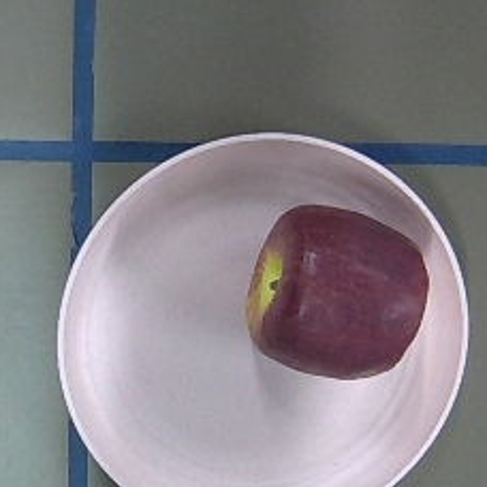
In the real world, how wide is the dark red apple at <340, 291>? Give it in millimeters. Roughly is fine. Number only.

80

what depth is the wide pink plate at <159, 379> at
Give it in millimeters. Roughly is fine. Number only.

501

